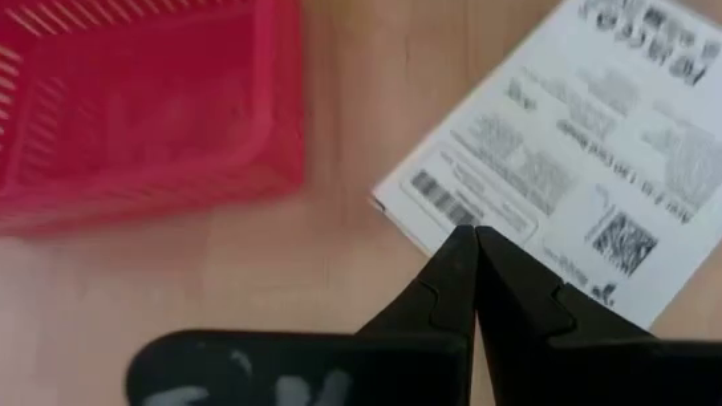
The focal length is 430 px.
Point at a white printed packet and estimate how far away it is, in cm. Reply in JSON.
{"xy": [608, 153], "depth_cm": 13.7}
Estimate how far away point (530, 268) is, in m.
0.08
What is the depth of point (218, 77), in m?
0.18
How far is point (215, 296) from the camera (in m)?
0.15
